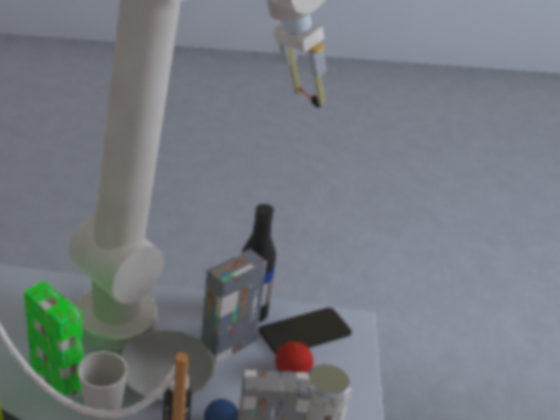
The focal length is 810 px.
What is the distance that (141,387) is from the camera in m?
1.30

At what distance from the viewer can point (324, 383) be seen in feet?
3.96

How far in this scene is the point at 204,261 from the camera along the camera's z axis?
255.0cm

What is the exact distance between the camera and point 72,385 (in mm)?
1261

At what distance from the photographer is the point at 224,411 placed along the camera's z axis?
1227 millimetres

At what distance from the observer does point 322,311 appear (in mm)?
1504

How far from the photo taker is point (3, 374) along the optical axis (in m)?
1.29

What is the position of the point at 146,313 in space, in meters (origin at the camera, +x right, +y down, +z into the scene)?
(-0.232, 0.181, 1.402)

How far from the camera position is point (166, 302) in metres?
1.48

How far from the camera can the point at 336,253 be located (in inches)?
104.81
